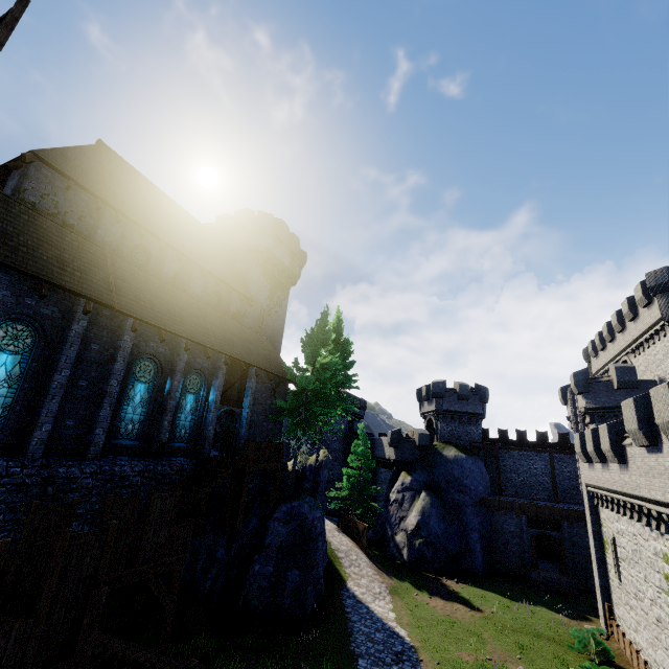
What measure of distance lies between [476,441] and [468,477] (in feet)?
20.2

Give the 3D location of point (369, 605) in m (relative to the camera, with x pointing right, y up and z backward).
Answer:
(2.20, -17.00, -20.97)

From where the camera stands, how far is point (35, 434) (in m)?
11.4

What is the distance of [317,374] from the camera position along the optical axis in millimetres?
23797

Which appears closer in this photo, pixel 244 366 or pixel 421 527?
pixel 244 366

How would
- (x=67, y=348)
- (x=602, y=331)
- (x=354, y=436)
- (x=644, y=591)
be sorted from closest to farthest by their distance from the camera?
(x=67, y=348) → (x=644, y=591) → (x=602, y=331) → (x=354, y=436)

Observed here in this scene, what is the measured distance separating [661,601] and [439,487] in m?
19.4

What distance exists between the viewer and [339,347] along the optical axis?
28656 mm

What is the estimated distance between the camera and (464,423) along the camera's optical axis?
38406 mm

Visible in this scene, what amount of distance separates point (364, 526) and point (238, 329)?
20.0m

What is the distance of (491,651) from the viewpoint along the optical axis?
17.2 meters

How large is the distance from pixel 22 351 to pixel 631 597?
2968 cm

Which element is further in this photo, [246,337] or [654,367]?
[654,367]

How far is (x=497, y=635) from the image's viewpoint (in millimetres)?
18938

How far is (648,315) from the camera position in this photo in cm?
2639

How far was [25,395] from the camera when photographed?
1149 cm

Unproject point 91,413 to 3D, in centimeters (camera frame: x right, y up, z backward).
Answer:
(-976, -317, -1343)

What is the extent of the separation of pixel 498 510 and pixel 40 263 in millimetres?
36742

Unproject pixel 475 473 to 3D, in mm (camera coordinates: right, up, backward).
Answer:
(13897, -13690, -33062)

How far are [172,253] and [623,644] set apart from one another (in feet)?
111

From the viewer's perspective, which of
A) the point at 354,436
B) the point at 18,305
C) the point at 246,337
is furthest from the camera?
the point at 354,436

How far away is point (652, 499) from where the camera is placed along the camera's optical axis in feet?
42.8

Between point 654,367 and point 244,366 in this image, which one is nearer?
point 244,366
